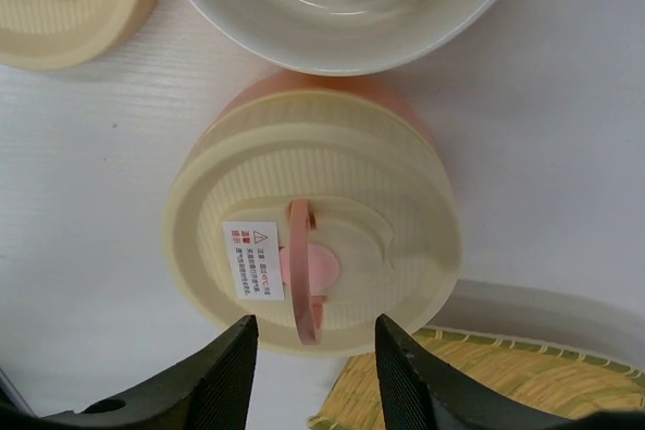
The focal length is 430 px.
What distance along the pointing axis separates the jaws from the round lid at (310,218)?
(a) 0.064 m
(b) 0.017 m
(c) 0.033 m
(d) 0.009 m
c
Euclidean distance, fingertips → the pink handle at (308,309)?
0.009 m.
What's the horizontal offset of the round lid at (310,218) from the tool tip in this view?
0.001 m left.
